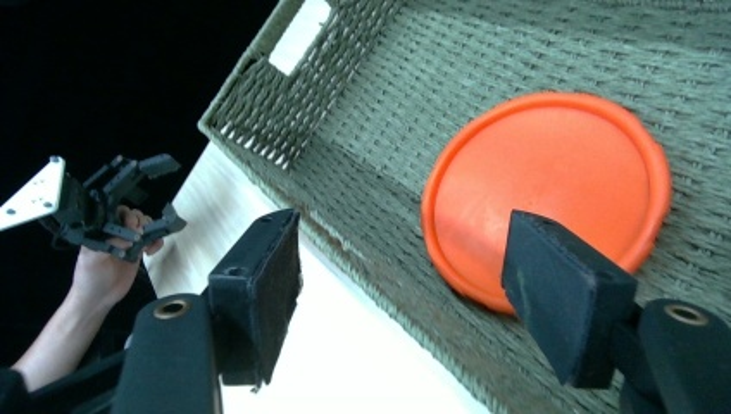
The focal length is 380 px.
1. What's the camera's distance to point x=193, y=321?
63 millimeters
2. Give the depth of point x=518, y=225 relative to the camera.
95 millimeters
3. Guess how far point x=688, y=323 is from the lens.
62 millimeters
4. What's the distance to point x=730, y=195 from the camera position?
198 millimeters
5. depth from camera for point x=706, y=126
214 millimeters
